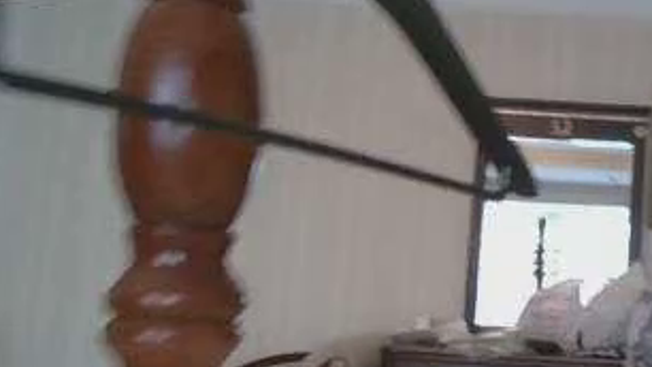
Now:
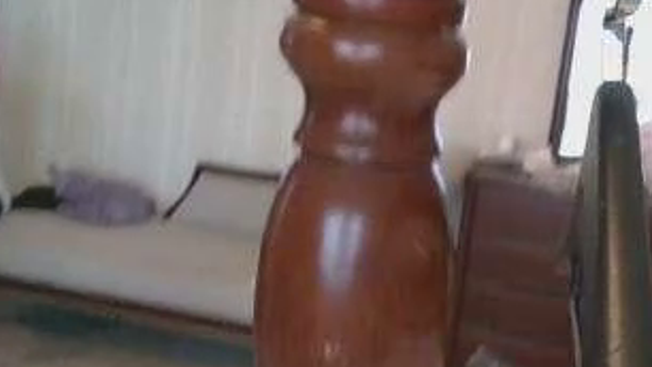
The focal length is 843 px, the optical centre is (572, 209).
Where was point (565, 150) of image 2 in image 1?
[481, 323]
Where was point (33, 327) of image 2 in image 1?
out of view
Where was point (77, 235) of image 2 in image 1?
out of view
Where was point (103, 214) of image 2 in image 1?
out of view
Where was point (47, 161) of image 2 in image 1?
out of view
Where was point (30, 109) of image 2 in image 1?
out of view
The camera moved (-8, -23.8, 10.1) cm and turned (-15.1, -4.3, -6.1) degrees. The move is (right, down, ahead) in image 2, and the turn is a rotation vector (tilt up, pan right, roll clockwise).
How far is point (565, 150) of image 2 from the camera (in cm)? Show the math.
Match in image 1: (481, 323)
Lens distortion: small
With the camera's turn undone = (481, 323) rotated by (15.1, 4.3, 6.1) degrees = (545, 93)
Parallax in y = 93 - 150 = -57 px
Pixels from centre = 93 - 209 = -116 px
Depth = (focal length * move down - pixels from centre * move ahead) / parallax = (843 * (-23.8) - (-116) * 10.1) / (-57) = (-20063.4 - (-1171.6)) / (-57) = -18891.8 / (-57) = 331.4 cm
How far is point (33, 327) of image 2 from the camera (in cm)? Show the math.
Match in image 1: out of view, so can't triangulate
Depth: about 312.1 cm
